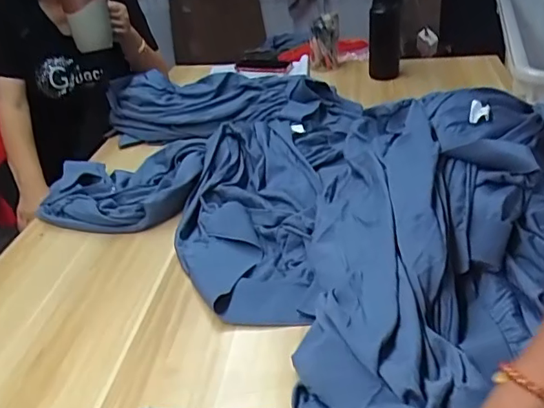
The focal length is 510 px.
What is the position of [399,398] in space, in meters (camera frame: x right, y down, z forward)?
(0.130, 0.199, 0.520)

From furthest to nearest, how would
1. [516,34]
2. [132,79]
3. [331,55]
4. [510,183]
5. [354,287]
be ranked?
[516,34], [331,55], [132,79], [510,183], [354,287]

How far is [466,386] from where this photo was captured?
0.526 meters

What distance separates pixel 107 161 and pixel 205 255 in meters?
0.463

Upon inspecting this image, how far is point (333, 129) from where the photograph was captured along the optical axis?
1096 millimetres

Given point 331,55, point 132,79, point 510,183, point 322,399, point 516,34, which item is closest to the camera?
point 322,399

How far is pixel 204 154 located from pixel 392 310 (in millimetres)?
489

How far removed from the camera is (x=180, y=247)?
2.709ft

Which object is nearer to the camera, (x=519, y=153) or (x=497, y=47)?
(x=519, y=153)

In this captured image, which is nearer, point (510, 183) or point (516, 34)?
point (510, 183)

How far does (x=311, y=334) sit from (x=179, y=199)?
400mm

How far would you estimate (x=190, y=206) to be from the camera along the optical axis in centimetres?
87.6

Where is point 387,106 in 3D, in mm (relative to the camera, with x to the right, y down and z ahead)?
(190, -160, 837)

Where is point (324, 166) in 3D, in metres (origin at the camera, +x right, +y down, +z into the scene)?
(0.102, -0.074, 1.002)

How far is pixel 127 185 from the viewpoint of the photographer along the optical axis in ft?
3.109

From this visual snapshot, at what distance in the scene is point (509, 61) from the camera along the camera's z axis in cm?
169.0

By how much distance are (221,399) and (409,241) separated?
297 millimetres

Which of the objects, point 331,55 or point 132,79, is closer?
point 132,79

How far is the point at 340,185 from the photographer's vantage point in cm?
86.3

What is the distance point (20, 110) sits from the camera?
1.207 m

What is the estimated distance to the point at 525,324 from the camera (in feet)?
1.990

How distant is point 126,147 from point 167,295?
497 mm

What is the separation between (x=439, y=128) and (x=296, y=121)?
0.359m
